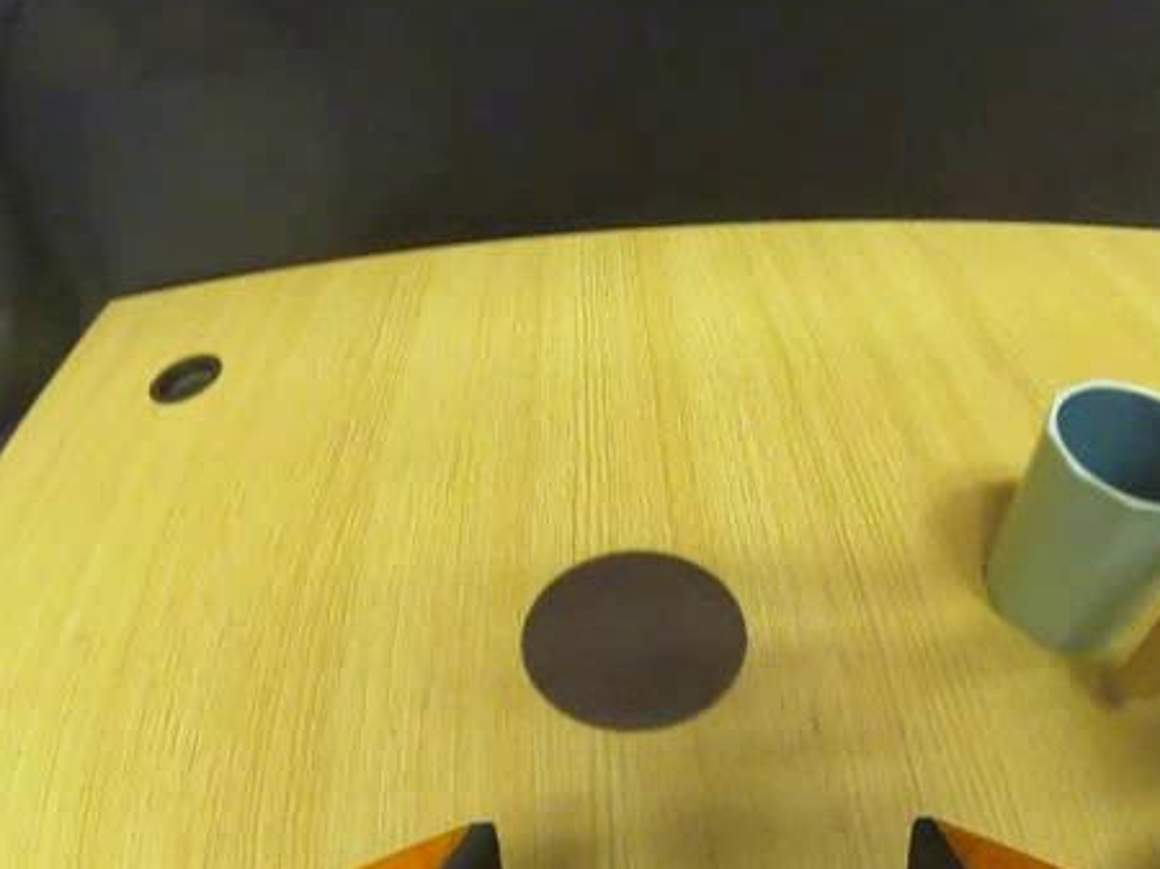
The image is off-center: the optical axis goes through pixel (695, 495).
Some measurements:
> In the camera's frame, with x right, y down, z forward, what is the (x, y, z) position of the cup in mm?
(138, 1, 245)
